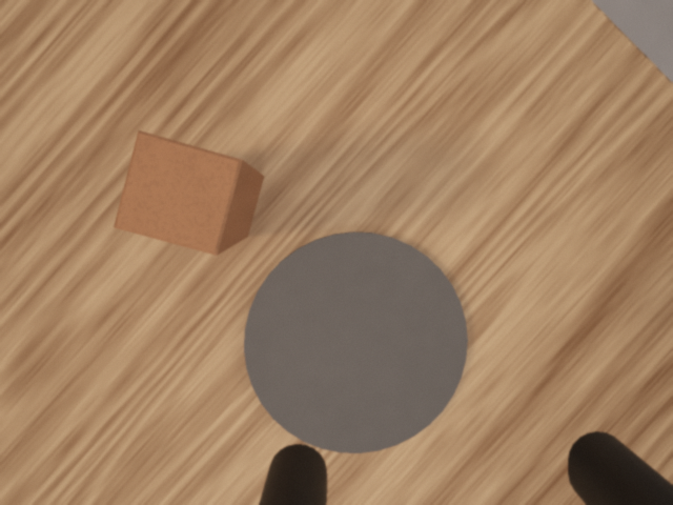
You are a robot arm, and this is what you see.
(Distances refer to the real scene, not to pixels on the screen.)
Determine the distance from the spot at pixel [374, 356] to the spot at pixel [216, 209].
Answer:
5.0 inches
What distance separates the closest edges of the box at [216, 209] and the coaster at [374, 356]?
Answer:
0.7 inches
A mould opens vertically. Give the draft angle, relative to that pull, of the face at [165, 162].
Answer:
90°
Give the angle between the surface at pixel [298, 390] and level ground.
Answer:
0°
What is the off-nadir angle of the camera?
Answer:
6°
